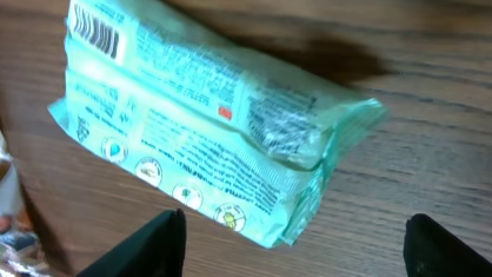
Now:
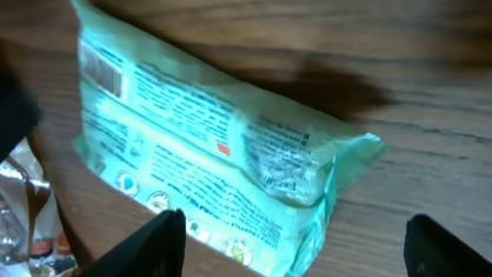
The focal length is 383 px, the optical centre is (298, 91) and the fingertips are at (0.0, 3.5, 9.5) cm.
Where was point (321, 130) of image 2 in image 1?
[328, 94]
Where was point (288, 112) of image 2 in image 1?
[296, 77]
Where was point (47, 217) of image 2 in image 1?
[7, 192]
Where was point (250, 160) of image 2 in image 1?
[254, 123]
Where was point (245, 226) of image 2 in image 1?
[239, 192]
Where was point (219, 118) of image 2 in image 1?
[226, 79]
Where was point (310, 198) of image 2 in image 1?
[310, 162]
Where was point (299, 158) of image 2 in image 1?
[305, 121]
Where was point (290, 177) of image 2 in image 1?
[293, 140]
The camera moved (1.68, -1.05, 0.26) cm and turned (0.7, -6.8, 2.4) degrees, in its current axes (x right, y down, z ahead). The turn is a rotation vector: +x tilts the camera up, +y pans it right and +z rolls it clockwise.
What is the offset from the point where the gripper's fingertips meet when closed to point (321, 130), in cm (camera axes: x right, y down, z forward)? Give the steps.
Same point in image 1: (328, 94)
Lens distortion: small
Without the rotation = (328, 94) rotated by (-0.7, 6.8, -2.4) degrees = (375, 97)
Parallax in x = 375 − 321 = 54 px
Pixels from centre = 375 − 298 = 77 px
Depth = (focal length × move right − pixels from centre × move ahead) / parallax = (383 × 1.68 − 77 × 0.26) / 54 = (643.44 − 20.02) / 54 = 623.42 / 54 = 11.5 cm
Right of the camera = (x − centre x) × depth / focal length = (321 − 298) × 11.5 / 383 = 0.7 cm
Down from the camera = (y − centre y) × depth / focal length = (130 − 91) × 11.5 / 383 = 1.2 cm
From the fingertips = (right, down, depth) − fingertips = (0.7, 1.2, 11.5) − (0.0, 3.5, 9.5) = (0.7, -2.3, 2.0) cm
If I closed now, would that point be between the fingertips? no
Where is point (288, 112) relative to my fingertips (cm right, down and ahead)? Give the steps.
Same point in image 1: (296, 77)
Lens distortion: small
Without the rotation = (296, 77) rotated by (-0.7, 6.8, -2.4) degrees = (341, 81)
Parallax in x = 341 − 288 = 53 px
Pixels from centre = 341 − 298 = 43 px
Depth = (focal length × move right − pixels from centre × move ahead) / parallax = (383 × 1.68 − 43 × 0.26) / 53 = (643.44 − 11.18) / 53 = 632.26 / 53 = 11.9 cm
Right of the camera = (x − centre x) × depth / focal length = (288 − 298) × 11.9 / 383 = -0.3 cm
Down from the camera = (y − centre y) × depth / focal length = (112 − 91) × 11.9 / 383 = 0.7 cm
From the fingertips = (right, down, depth) − fingertips = (-0.3, 0.7, 11.9) − (0.0, 3.5, 9.5) = (-0.3, -2.8, 2.4) cm
If I closed now, would that point be between the fingertips? no
